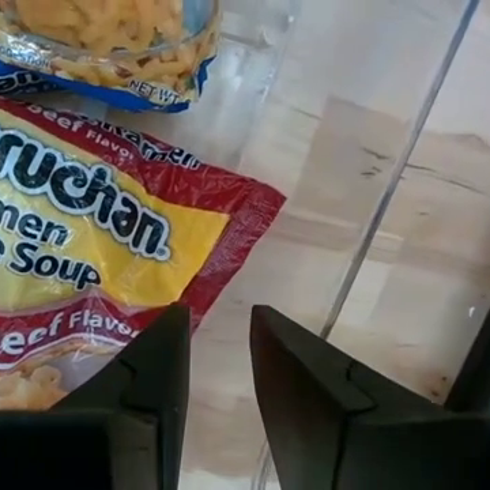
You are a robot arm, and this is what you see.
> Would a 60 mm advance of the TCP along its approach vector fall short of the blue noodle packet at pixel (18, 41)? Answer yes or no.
no
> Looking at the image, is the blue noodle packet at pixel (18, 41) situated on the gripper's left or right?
left
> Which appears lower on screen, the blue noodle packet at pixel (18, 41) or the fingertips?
the fingertips
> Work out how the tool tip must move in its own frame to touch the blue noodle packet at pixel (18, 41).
left 51 mm, up 65 mm and forward 25 mm
